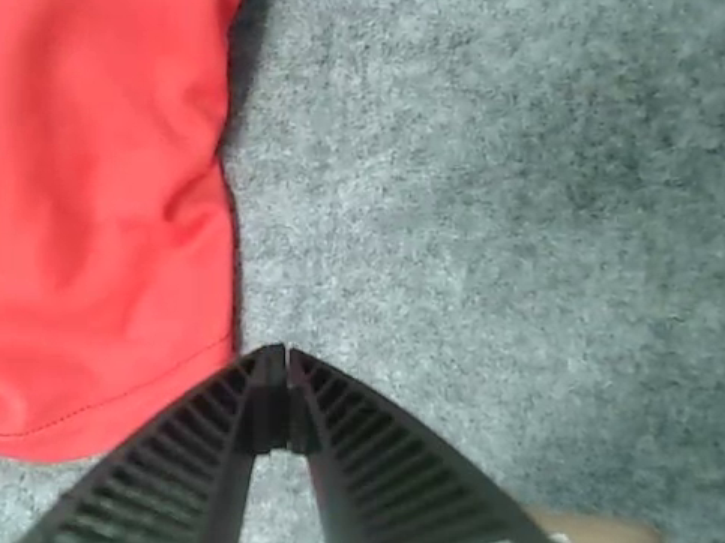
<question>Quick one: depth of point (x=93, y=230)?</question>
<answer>8.6 inches</answer>
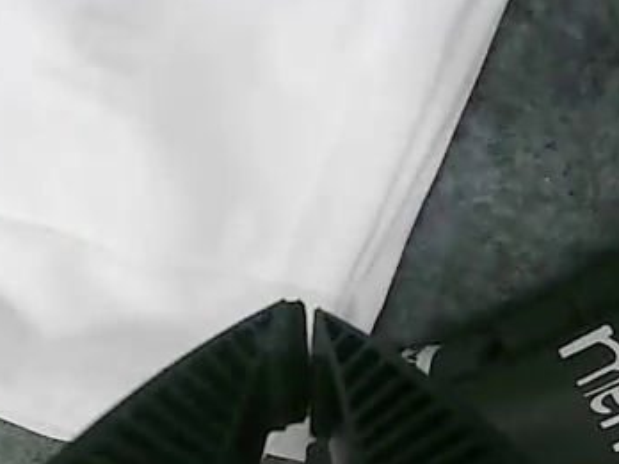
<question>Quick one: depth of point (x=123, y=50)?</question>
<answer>6.9 inches</answer>
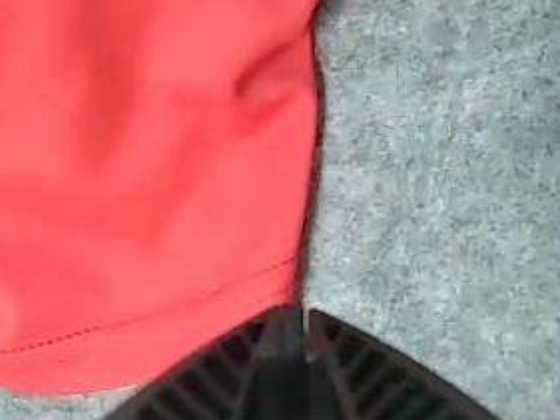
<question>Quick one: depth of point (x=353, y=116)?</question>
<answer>9.2 inches</answer>
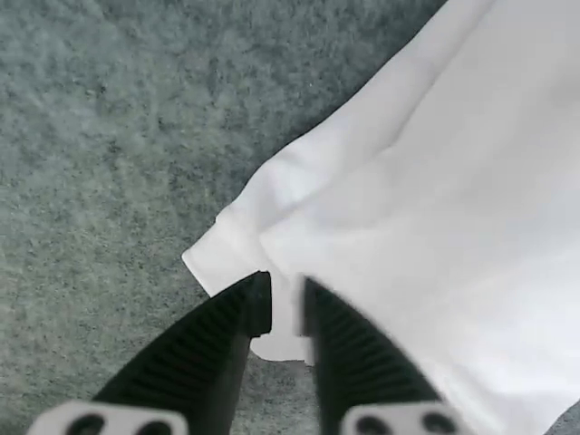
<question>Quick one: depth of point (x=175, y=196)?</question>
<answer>7.3 inches</answer>
